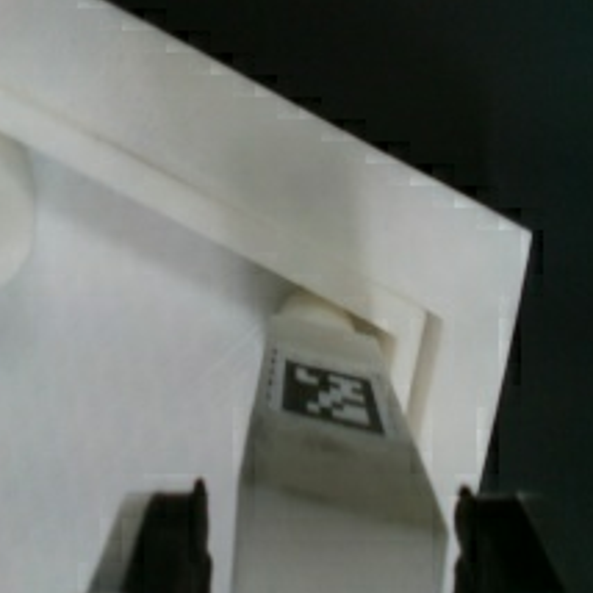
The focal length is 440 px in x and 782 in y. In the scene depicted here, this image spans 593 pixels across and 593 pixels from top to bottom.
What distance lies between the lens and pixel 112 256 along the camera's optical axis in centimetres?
14.6

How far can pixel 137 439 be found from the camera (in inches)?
6.05

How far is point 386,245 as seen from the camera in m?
0.120

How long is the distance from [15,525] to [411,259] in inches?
5.69

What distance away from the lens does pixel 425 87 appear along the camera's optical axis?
0.466 feet

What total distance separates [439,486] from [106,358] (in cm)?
11.0

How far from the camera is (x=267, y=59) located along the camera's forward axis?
141mm

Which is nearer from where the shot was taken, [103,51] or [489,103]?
[103,51]

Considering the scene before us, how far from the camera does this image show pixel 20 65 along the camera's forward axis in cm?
11.5

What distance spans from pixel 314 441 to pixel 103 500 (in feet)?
0.377

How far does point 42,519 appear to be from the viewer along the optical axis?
0.156 meters

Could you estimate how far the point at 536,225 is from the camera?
5.79 inches

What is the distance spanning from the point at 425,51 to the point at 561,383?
0.082m

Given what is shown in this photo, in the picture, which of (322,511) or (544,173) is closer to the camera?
(322,511)

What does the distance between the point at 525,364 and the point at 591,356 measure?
0.023 metres

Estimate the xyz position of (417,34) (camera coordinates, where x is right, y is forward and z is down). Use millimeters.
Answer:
(39, 140, -47)

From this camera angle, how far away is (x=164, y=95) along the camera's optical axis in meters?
0.115

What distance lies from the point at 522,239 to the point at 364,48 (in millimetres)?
58

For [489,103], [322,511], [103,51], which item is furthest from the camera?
[489,103]

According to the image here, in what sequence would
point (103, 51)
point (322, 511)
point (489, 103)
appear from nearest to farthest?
point (322, 511) → point (103, 51) → point (489, 103)

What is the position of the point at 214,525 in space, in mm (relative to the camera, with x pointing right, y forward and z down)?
(-29, 157, 46)

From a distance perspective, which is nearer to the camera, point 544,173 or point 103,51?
point 103,51

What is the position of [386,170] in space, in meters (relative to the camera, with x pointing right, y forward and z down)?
(0.024, 0.117, -0.019)
